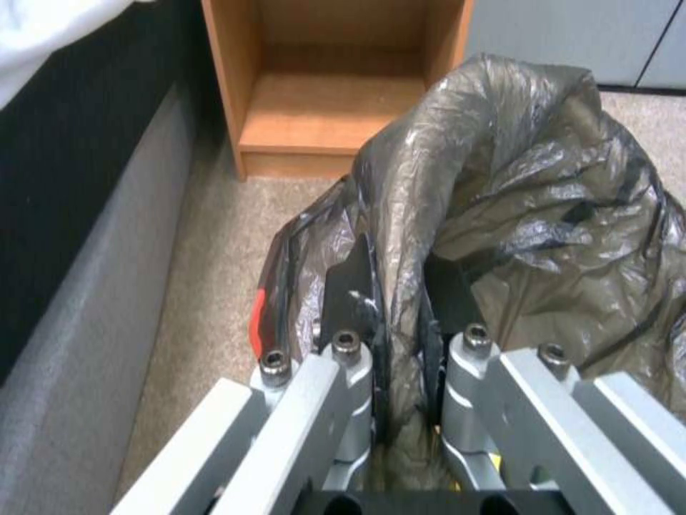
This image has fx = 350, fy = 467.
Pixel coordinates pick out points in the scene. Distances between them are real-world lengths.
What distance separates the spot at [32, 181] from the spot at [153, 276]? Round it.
Just about 23 centimetres.

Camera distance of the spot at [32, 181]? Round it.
Its depth is about 29 centimetres.

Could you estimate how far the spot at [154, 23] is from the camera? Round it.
It's 47 centimetres away.

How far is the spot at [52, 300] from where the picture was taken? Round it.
That's 33 centimetres.

